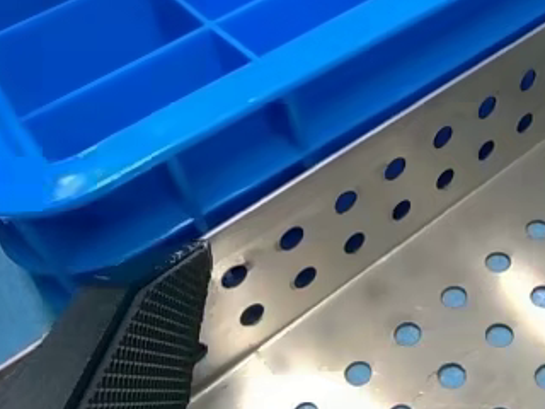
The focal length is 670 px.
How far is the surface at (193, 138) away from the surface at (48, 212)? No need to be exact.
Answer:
The actual distance between the surface at (193, 138) and the surface at (48, 212) is close to 31 millimeters.
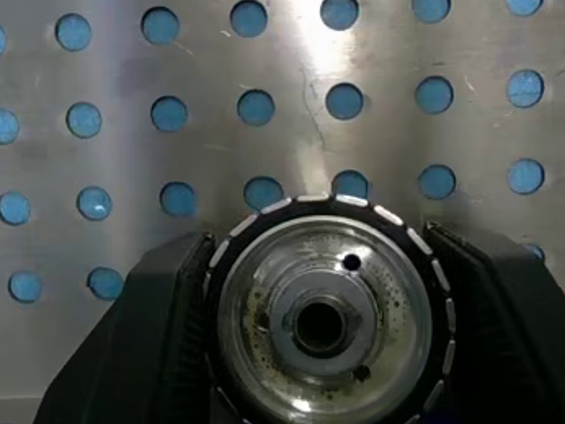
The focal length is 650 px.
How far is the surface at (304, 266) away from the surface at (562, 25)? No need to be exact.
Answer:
The actual distance between the surface at (304, 266) and the surface at (562, 25) is close to 60 millimeters.
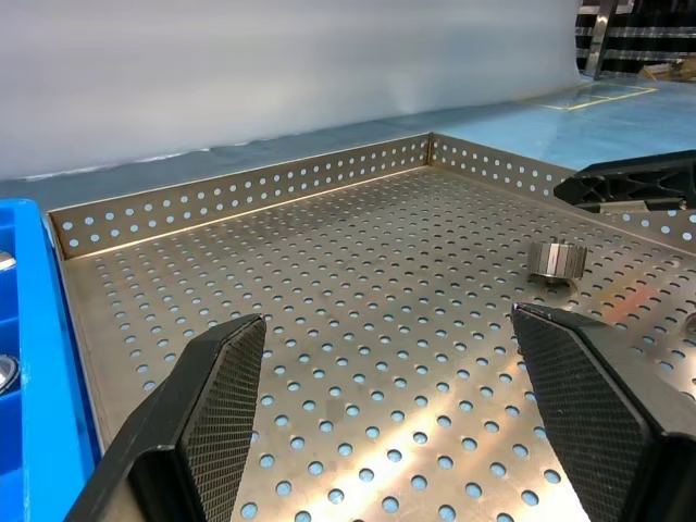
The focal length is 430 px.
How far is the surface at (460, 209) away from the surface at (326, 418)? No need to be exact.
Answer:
The actual distance between the surface at (460, 209) and the surface at (326, 418) is close to 275 millimeters.
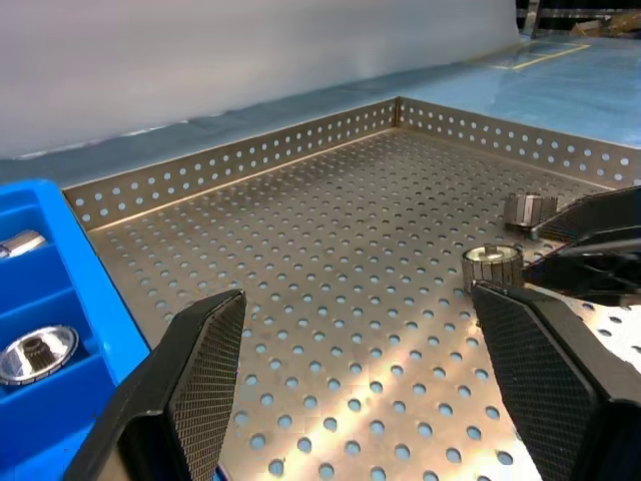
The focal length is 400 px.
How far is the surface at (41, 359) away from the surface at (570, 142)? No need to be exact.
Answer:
The actual distance between the surface at (41, 359) and the surface at (570, 142) is close to 447 millimeters.
